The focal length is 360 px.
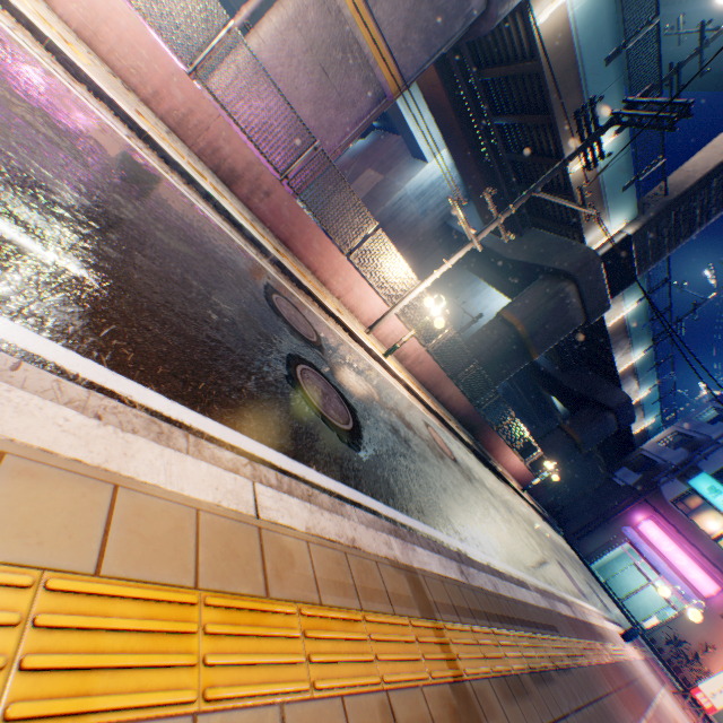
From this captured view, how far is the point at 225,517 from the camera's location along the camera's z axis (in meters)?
1.63

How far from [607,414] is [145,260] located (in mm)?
29198

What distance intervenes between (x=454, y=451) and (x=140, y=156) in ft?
32.8

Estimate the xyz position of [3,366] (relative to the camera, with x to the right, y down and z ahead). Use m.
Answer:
(-1.48, 0.02, 1.50)

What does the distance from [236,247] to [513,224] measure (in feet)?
53.7

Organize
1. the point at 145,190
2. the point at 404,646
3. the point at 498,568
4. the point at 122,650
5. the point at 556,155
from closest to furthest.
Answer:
the point at 122,650
the point at 404,646
the point at 145,190
the point at 498,568
the point at 556,155

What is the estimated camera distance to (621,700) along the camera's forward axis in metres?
5.37

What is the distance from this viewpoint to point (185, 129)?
7410 mm

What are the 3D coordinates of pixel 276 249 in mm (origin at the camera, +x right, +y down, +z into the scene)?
(-1926, -2539, 8164)

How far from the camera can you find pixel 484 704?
230cm

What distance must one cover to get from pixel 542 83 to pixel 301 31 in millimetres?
7974

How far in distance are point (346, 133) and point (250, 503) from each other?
1066 centimetres

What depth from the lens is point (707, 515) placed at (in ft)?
76.3

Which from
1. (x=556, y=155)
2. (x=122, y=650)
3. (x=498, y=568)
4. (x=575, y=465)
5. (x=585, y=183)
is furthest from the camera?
(x=575, y=465)

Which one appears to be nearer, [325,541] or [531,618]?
[325,541]

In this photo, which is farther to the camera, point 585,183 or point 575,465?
point 575,465

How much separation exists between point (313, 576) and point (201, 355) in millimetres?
1842

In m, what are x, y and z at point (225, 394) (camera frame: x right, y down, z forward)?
(-1.03, 0.25, 2.74)

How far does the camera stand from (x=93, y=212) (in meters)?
3.01

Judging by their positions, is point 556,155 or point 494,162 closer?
point 556,155

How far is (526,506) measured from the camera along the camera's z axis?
18609 millimetres

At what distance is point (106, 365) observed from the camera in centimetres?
198

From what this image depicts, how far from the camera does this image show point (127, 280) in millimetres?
2723
